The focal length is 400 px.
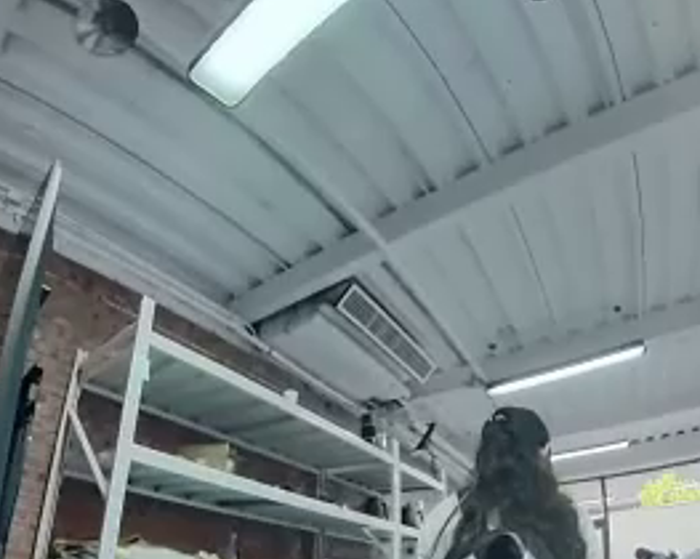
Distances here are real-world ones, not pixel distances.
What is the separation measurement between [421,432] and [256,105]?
3.34m

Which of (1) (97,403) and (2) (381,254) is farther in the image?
(2) (381,254)

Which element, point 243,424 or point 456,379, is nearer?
point 243,424

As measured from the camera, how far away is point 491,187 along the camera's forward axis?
2.13 metres

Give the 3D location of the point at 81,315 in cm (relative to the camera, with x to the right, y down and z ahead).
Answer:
(-126.7, 10.8, 167.1)

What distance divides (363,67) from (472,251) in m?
1.31

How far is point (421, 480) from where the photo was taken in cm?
287.9

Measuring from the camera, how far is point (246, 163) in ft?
6.63

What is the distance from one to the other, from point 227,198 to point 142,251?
672 millimetres

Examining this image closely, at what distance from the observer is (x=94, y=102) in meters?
1.58

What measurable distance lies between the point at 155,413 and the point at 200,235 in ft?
3.58

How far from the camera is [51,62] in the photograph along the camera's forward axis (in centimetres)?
138.7

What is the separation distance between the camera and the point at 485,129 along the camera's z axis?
2.05m

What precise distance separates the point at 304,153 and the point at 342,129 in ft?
0.67

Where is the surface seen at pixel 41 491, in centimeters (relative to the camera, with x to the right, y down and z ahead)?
(-117.8, 80.8, 110.5)

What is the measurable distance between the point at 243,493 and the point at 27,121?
1.98m

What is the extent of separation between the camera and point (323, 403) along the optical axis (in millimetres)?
3173

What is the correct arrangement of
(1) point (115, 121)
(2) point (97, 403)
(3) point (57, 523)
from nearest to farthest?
(3) point (57, 523) < (2) point (97, 403) < (1) point (115, 121)

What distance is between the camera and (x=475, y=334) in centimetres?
339.8

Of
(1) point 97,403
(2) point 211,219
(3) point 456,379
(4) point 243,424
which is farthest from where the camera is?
(3) point 456,379

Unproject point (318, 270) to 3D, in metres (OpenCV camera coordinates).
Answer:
(-0.181, -0.056, 2.472)

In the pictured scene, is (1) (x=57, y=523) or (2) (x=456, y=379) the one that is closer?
(1) (x=57, y=523)

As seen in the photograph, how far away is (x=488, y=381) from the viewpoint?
333.5cm
